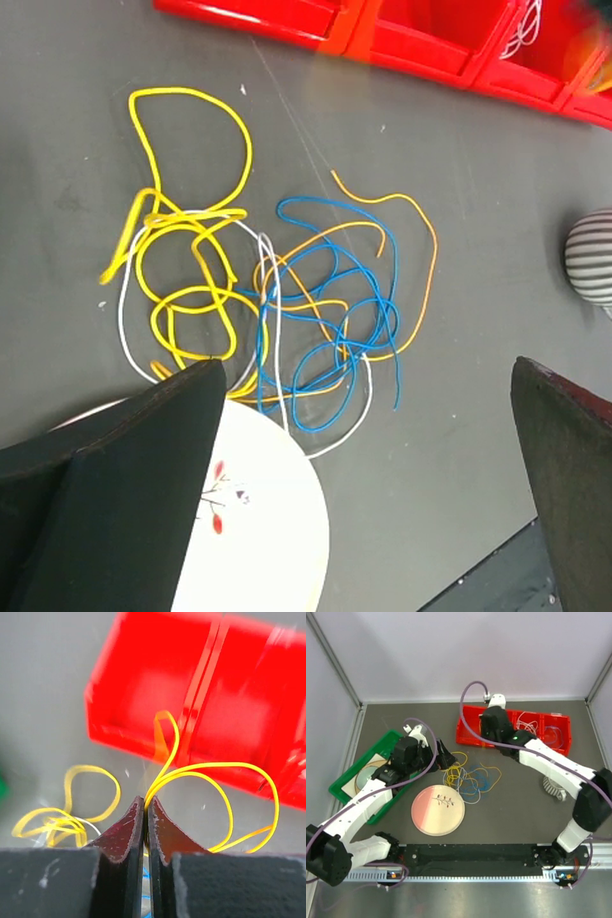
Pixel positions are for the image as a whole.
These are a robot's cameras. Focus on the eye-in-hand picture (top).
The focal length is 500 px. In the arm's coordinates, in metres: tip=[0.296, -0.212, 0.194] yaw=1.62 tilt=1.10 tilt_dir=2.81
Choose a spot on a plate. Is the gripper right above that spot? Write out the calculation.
Plate: at (252, 523)
Spot straight below the gripper: (189, 365)
Error right in the picture ~ 0.041 m
Error up in the picture ~ -0.097 m
Picture right, in the arm's axes = (cos(yaw), sin(yaw)) = (cos(1.62), sin(1.62)) = (-0.049, 0.999)
Picture up, in the arm's axes = (-sin(yaw), cos(yaw)) = (-0.999, -0.049)
Move = error right * picture right + error up * picture up = 0.041 * (-0.049, 0.999) + (-0.097) * (-0.999, -0.049) = (0.095, 0.046) m
Target = tip + move = (0.296, -0.212) + (0.095, 0.046) = (0.391, -0.166) m
Distance to move = sqrt(0.095**2 + 0.046**2) = 0.106 m
Lined up (within 0.02 m)? 0.106 >= 0.02, so no
